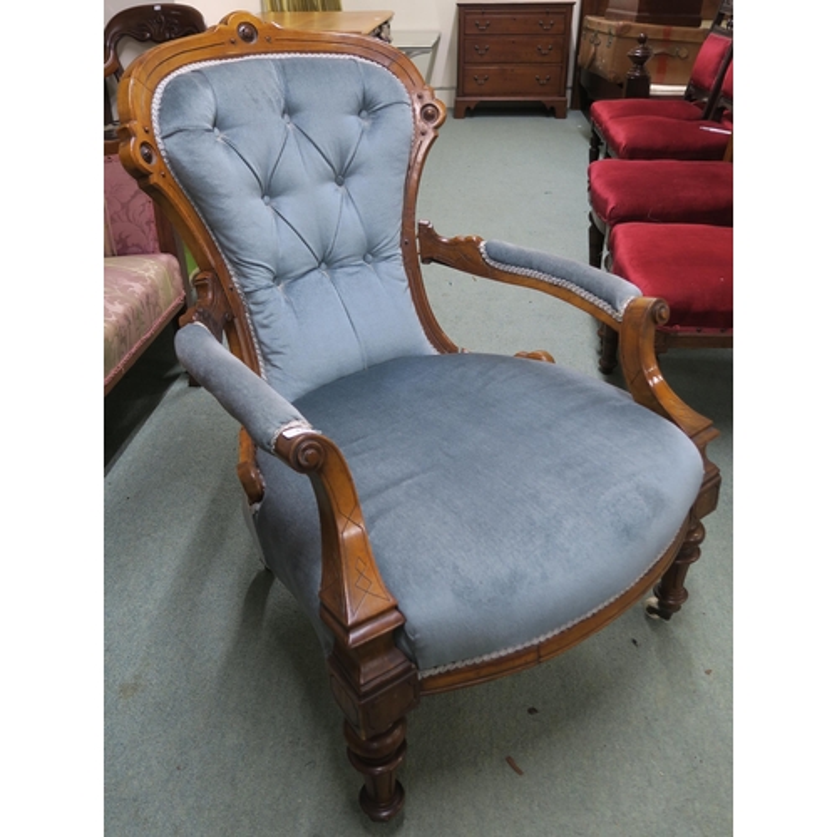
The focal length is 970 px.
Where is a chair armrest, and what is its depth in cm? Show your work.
Pixel: (327, 477)
Endpoints: (200, 323), (390, 631)
Size in pixels = √((390 - 200)² + (631 - 323)²) = 362 px
Actual size ≈ 44.1 cm
Distance = focal length × actual size / size in pixels = 970 × 44.1 / 362 = 118.2 cm
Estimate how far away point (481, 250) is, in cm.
167.5
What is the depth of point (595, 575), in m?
1.237
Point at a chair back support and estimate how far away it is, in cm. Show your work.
Pixel: (282, 236)
Endpoints: (255, 49), (352, 370)
Size in pixels = √((352 - 255)² + (370 - 49)²) = 335 px
Actual size ≈ 54.2 cm
Distance = focal length × actual size / size in pixels = 970 × 54.2 / 335 = 156.9 cm
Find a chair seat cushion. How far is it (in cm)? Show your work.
Pixel: (486, 498)
Endpoints: (261, 504), (697, 491)
Size in pixels = √((697 - 261)² + (504 - 491)²) = 436 px
Actual size ≈ 58.7 cm
Distance = focal length × actual size / size in pixels = 970 × 58.7 / 436 = 130.6 cm
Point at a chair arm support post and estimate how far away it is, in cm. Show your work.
Pixel: (357, 625)
Endpoints: (313, 431), (394, 812)
Size in pixels = √((394 - 313)² + (812 - 431)²) = 390 px
Actual size ≈ 47.7 cm
Distance = focal length × actual size / size in pixels = 970 × 47.7 / 390 = 118.6 cm
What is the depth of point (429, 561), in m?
1.199
